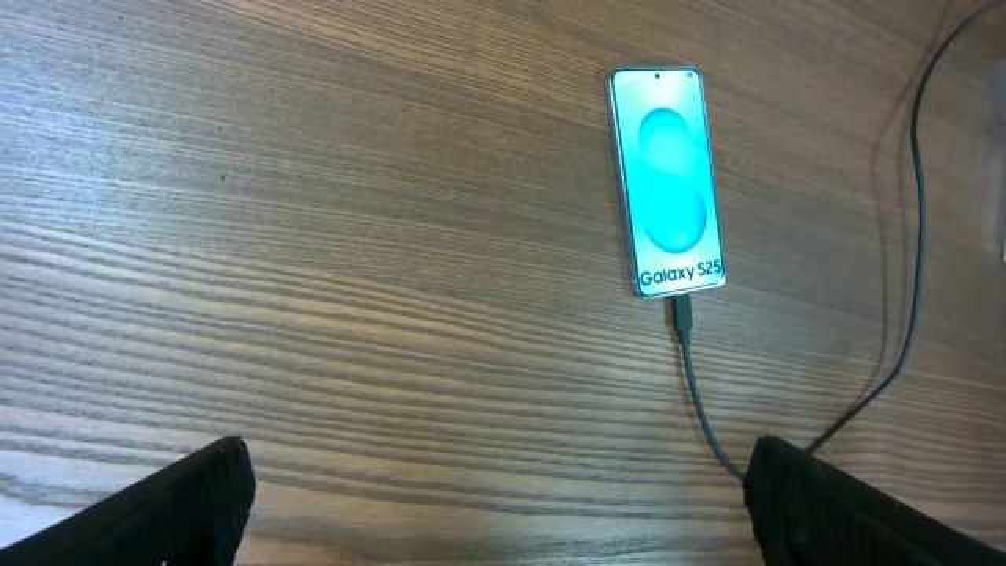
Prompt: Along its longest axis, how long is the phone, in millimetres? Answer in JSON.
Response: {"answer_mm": 146}

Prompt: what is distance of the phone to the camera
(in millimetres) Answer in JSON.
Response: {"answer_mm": 326}

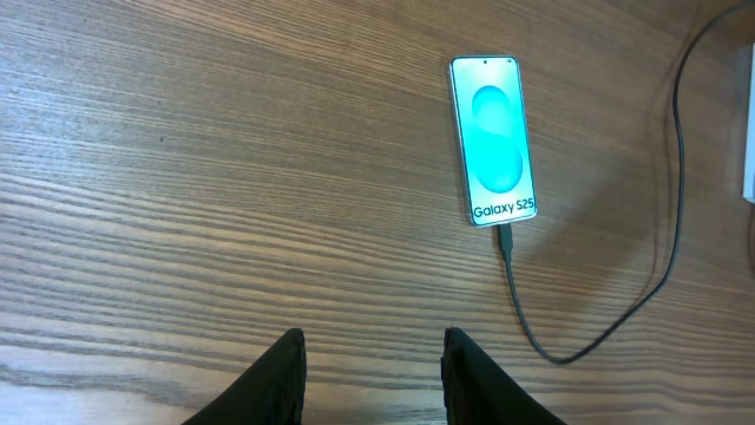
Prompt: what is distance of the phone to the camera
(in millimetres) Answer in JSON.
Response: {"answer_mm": 330}

